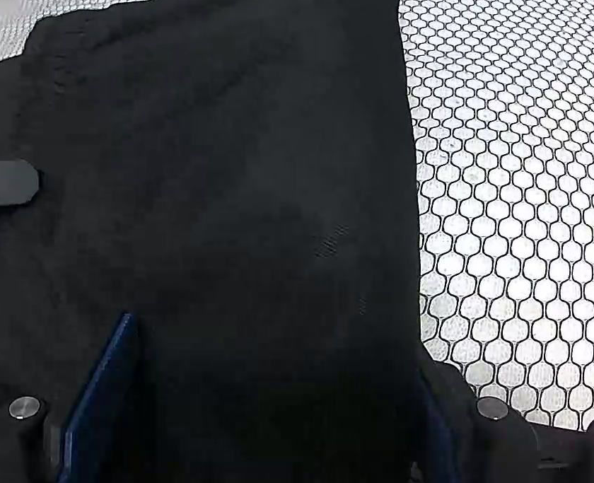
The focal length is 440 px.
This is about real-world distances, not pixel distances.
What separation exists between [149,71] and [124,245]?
9.4cm

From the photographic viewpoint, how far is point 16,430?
6.1 cm

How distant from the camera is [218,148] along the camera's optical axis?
15.9 cm

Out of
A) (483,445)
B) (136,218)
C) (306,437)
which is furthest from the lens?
(136,218)

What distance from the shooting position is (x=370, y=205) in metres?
0.137

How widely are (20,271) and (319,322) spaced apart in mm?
114

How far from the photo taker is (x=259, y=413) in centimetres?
10.9

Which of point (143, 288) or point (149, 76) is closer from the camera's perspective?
point (143, 288)

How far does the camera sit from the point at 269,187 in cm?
14.4

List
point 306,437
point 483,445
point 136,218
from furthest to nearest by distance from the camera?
point 136,218 → point 306,437 → point 483,445

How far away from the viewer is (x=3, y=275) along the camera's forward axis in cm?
14.2

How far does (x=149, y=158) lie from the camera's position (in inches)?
6.37

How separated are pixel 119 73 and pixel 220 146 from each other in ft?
0.260

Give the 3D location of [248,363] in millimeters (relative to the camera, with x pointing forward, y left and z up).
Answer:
(115, 13, -34)

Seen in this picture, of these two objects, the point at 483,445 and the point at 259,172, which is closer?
the point at 483,445

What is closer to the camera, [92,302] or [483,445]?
[483,445]

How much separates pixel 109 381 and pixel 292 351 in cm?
4.9

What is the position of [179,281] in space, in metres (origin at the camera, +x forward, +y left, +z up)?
(0.131, 0.036, -0.013)

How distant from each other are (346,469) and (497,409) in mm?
43

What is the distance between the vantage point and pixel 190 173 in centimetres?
15.5

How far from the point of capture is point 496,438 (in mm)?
69

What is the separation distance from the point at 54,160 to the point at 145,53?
0.234ft

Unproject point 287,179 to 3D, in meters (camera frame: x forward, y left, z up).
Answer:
(0.144, 0.003, 0.020)
